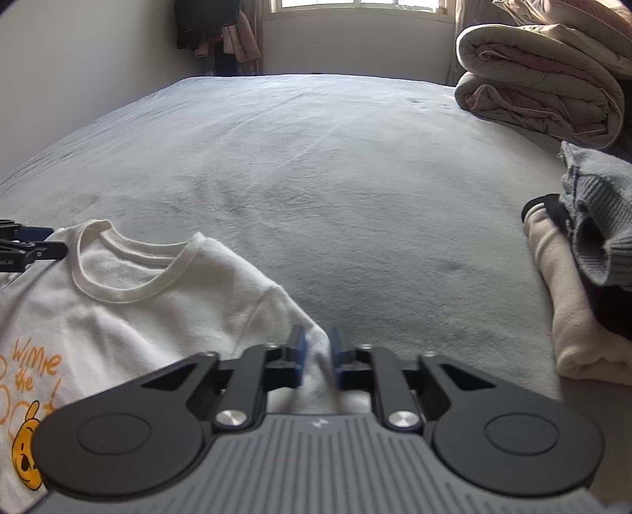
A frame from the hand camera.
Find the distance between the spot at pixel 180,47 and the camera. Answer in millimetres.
1700 millimetres

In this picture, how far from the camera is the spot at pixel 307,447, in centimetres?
4.8 centimetres

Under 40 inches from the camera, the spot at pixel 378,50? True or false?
false

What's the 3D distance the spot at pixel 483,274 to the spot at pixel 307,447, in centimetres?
18.9 centimetres

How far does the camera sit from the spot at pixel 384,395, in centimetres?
6.5 centimetres

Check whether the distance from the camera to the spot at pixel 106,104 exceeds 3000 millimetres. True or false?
false

